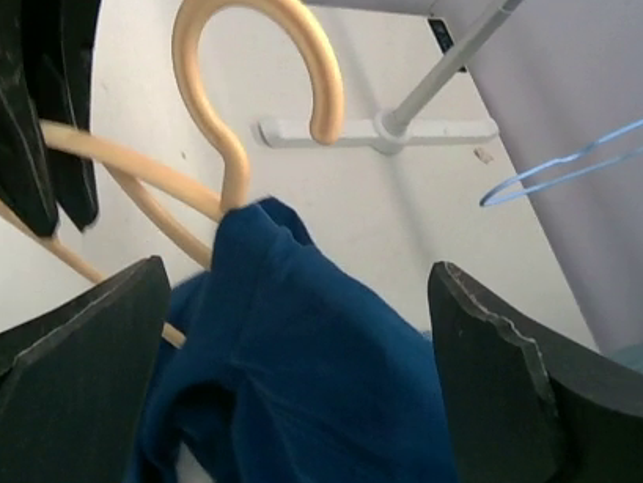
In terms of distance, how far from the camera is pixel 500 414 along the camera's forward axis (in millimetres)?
94

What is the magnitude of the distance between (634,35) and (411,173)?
0.32 meters

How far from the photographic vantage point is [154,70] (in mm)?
716

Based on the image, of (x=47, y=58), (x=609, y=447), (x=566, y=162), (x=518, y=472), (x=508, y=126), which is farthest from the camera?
(x=508, y=126)

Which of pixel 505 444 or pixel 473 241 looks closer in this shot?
pixel 505 444

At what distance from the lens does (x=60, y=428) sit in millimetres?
90

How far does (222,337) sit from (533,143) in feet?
2.46

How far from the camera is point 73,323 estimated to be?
99 millimetres

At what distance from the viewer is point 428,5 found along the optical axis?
1.01m

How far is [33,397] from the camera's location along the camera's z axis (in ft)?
0.27

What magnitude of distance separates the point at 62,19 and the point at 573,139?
2.385 feet

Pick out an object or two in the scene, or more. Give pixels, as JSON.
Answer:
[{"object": "t-shirt", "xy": [308, 412]}]

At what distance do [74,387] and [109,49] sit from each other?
688 millimetres

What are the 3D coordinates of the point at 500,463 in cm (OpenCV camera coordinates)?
(2.7, 3.3, 9.4)

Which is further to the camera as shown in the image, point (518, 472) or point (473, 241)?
point (473, 241)

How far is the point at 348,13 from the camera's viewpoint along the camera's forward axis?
0.91 metres

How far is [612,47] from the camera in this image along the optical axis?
0.76 metres

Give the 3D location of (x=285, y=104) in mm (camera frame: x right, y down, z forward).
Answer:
(-46, -175, 776)
